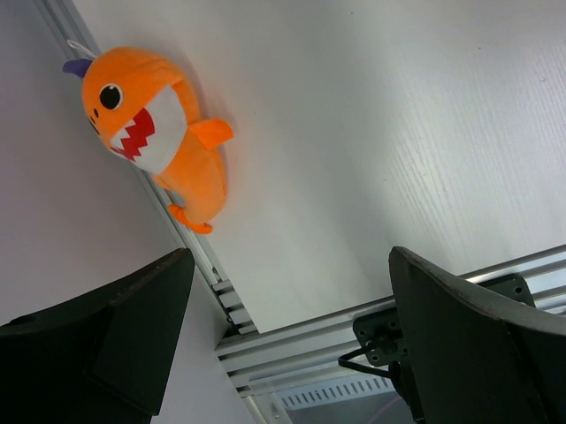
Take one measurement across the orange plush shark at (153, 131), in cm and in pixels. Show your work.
Physical span ≈ 9.3 cm
Opposite edges: (126, 158), (193, 93)
Apparent span = √((193 − 126)² + (158 − 93)²) = 93 px
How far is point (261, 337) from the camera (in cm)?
48.0
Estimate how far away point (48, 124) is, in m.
0.38
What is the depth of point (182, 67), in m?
0.38
